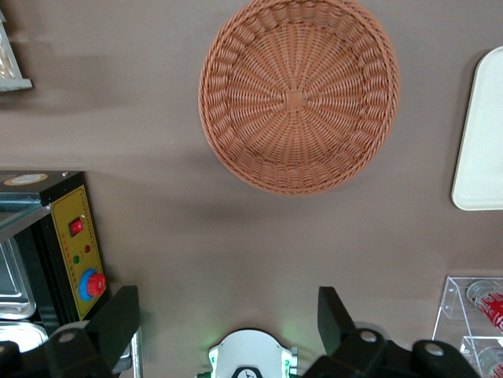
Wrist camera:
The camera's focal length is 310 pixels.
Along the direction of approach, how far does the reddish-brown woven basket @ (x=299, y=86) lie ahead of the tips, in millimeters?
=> 347 mm
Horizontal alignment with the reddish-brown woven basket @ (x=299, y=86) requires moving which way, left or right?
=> right
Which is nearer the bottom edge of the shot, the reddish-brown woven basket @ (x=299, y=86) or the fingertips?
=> the fingertips
